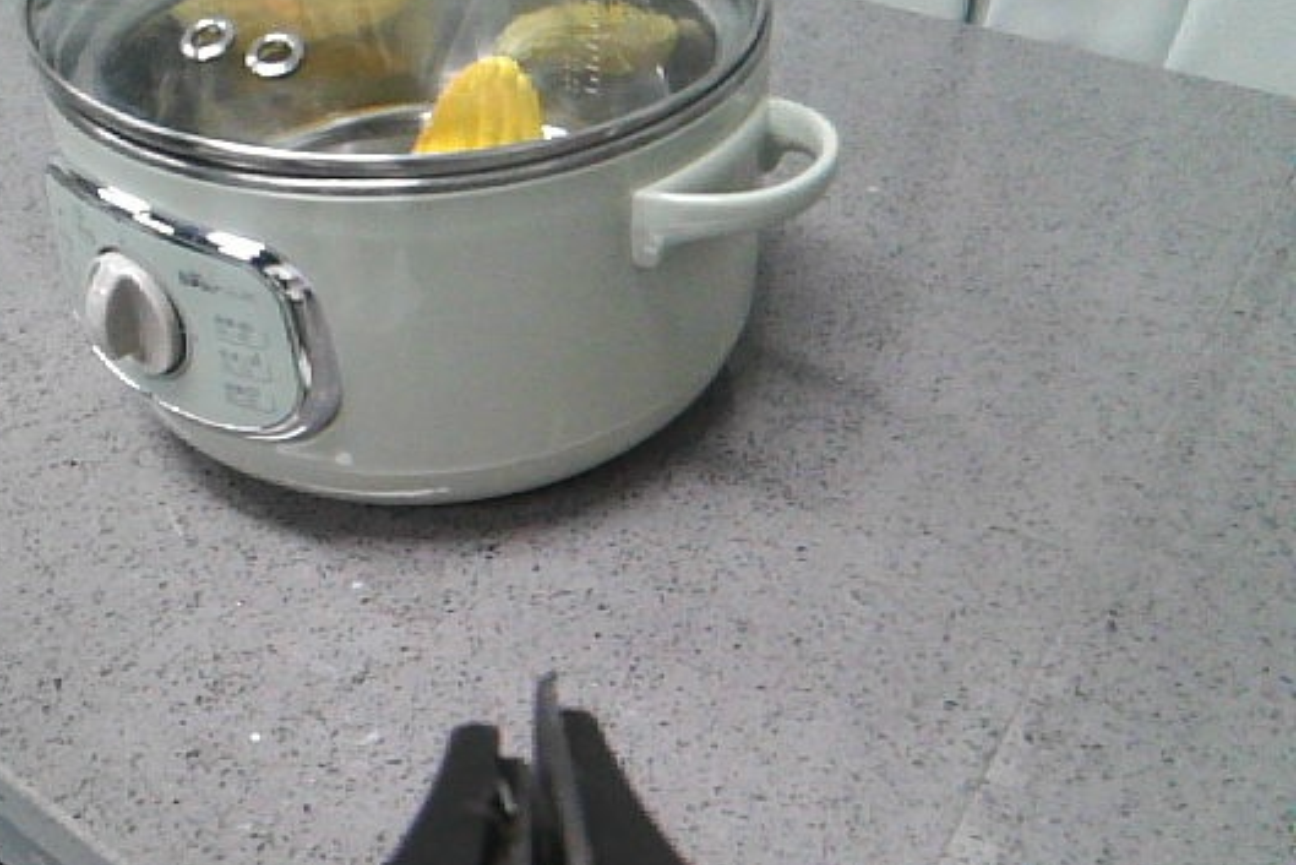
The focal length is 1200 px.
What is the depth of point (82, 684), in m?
0.37
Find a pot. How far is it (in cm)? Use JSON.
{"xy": [410, 202], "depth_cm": 31.7}
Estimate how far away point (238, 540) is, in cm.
41.2
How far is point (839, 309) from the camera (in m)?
0.50
